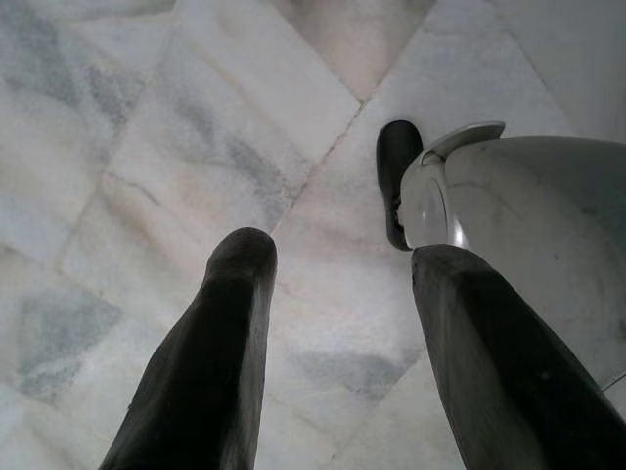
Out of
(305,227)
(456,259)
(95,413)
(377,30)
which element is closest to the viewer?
(456,259)

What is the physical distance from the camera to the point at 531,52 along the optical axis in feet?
1.832

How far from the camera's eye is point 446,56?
1.849 feet

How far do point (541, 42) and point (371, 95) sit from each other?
0.243m

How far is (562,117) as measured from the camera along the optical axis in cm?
57.5

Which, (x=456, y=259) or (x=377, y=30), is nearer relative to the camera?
(x=456, y=259)

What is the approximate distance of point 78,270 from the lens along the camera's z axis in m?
0.670

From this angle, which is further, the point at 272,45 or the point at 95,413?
the point at 95,413

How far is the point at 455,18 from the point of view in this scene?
1.810ft

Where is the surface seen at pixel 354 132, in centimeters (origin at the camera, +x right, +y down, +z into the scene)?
(5.5, -14.7, 59.5)

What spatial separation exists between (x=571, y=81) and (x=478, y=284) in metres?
0.631

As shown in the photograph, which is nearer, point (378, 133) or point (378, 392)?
point (378, 133)

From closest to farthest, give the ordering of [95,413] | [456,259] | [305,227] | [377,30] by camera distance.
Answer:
[456,259]
[377,30]
[305,227]
[95,413]

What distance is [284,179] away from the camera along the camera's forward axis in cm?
61.8

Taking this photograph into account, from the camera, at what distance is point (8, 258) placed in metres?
0.673

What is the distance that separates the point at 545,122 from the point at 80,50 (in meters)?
0.692

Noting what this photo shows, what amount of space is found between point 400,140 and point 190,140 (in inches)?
12.43

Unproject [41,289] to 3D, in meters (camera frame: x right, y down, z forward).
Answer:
(-0.475, 0.099, 0.681)

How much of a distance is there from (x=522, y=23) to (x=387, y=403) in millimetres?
619

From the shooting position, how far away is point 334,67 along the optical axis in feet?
1.884

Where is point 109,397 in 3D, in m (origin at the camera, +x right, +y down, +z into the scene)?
(-0.379, 0.300, 0.719)

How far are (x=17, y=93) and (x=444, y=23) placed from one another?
0.647m

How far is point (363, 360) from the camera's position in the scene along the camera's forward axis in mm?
670
